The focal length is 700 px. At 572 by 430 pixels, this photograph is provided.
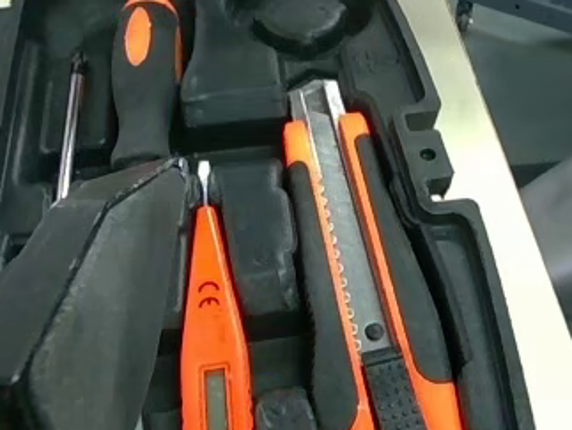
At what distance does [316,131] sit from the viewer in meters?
0.236

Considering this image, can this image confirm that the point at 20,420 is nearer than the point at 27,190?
Yes

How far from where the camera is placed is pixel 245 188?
8.60 inches

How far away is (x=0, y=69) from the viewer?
0.243 meters

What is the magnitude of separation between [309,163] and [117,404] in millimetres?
152

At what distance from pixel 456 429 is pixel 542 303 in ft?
0.191

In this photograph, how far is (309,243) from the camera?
0.684 feet

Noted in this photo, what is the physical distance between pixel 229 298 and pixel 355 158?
0.199ft

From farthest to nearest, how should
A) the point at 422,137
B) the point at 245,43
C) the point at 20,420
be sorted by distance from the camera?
the point at 245,43, the point at 422,137, the point at 20,420

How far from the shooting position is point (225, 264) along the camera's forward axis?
20.8 cm

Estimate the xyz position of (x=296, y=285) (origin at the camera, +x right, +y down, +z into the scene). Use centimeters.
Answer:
(0.3, 2.0, 20.5)

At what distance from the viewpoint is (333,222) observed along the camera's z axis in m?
0.215

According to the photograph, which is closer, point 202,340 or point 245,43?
point 202,340

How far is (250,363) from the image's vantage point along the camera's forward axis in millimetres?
203

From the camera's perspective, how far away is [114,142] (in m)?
0.243

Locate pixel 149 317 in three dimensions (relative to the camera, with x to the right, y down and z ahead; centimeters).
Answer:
(-1.7, 1.2, 9.1)

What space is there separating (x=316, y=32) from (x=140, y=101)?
0.072 m

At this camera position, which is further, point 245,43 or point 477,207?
point 245,43

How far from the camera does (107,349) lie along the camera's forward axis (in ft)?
0.253

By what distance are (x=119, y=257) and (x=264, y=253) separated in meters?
0.126

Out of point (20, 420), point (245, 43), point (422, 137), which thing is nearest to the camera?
point (20, 420)

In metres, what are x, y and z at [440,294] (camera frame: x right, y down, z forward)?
(0.044, 0.023, 0.200)

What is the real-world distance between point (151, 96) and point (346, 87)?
67mm
